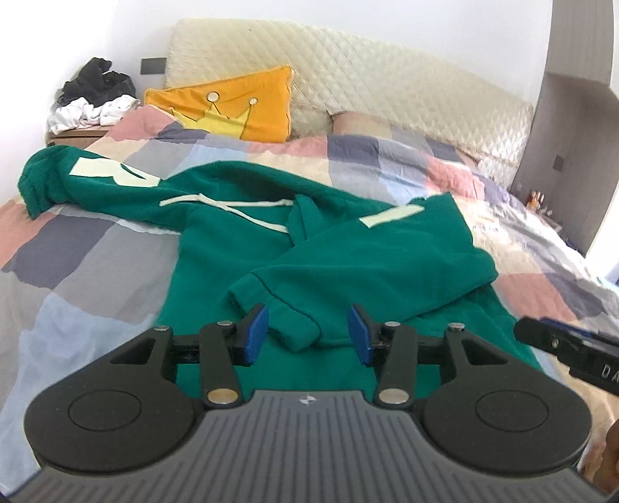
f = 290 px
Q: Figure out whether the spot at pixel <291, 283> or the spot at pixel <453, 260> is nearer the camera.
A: spot at pixel <291, 283>
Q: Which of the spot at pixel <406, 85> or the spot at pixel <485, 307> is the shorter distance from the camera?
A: spot at pixel <485, 307>
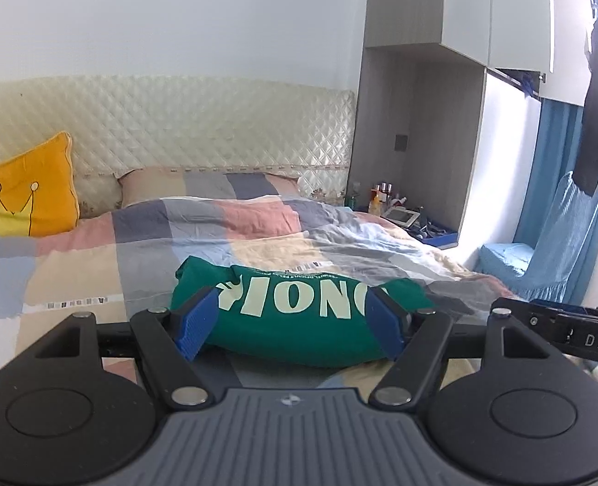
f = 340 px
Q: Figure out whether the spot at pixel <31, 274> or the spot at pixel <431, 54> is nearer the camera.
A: spot at pixel <31, 274>
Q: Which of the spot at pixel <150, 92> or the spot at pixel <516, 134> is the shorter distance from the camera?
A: spot at pixel <150, 92>
